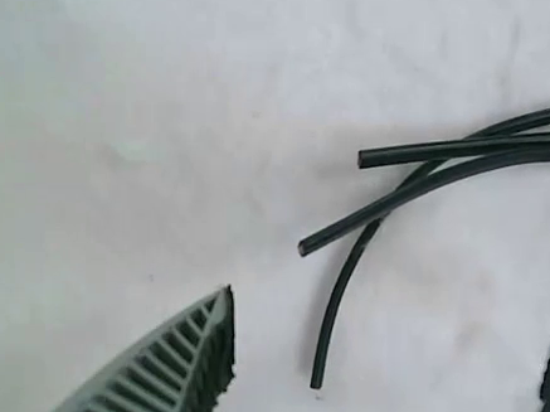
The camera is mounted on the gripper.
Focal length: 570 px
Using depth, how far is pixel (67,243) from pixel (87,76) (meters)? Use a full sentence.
Measured point to point, pixel (67,243) and pixel (87,76) are 0.05 meters apart.
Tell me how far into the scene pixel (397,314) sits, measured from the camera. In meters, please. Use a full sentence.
Seen from the camera, pixel (397,314) lies at a depth of 0.16 meters.
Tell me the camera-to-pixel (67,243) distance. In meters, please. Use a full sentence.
Pixel (67,243) lies at roughly 0.17 meters from the camera.
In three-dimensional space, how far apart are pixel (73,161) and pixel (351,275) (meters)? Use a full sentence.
Measured point to point, pixel (73,161) and pixel (351,275) are 0.09 meters apart.
